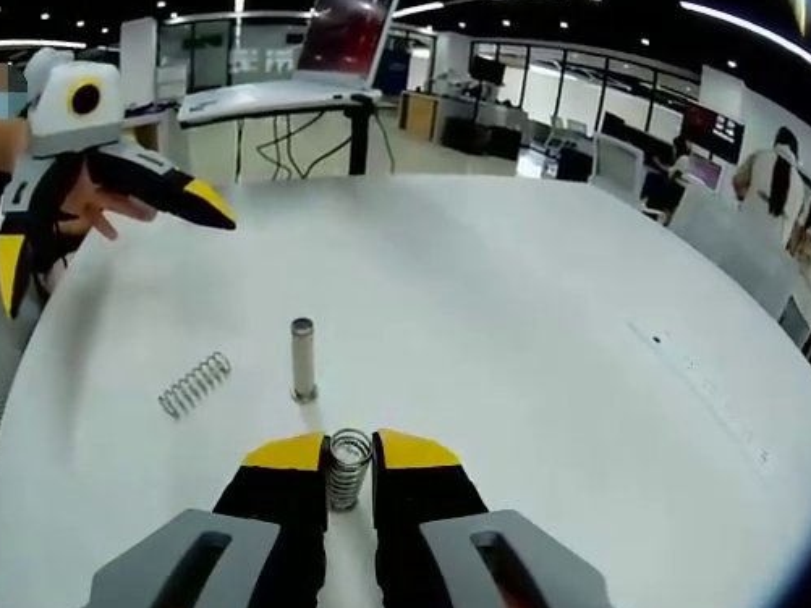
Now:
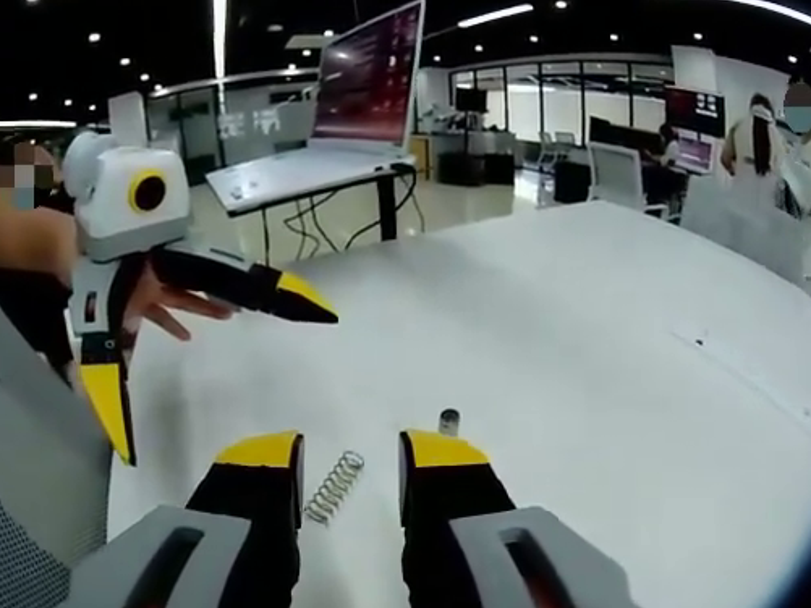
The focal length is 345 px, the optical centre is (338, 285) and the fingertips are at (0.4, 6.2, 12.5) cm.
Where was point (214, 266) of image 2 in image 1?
[136, 168]
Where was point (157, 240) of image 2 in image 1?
[91, 142]
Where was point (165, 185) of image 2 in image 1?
[100, 92]
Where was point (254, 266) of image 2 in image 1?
[171, 170]
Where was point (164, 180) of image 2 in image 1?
[99, 88]
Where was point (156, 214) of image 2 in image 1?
[90, 118]
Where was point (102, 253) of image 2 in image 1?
[40, 149]
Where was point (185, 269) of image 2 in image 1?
[113, 171]
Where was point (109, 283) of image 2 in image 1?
[40, 175]
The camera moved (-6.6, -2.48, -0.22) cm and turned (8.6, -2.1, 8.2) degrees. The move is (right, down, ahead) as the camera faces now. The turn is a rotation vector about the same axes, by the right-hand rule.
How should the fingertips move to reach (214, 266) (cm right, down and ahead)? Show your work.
In image 1: (136, 168)
Lens distortion: too large to triangulate
Depth ≈ 22.5 cm
Right of the camera ≈ -8.5 cm
Down from the camera ≈ -1.4 cm
From the fingertips = (right, down, depth) − fingertips = (-8.5, -1.4, 22.5) − (0.4, 6.2, 12.5) = (-8.9, -7.6, 10.0) cm
Between the fingers? no
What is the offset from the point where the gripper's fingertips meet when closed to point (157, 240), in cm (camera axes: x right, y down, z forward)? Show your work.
In image 1: (91, 142)
Lens distortion: too large to triangulate
Depth ≈ 20.2 cm
Right of the camera ≈ -11.8 cm
Down from the camera ≈ -3.0 cm
From the fingertips = (right, down, depth) − fingertips = (-11.8, -3.0, 20.2) − (0.4, 6.2, 12.5) = (-12.2, -9.2, 7.7) cm
Between the fingers? no
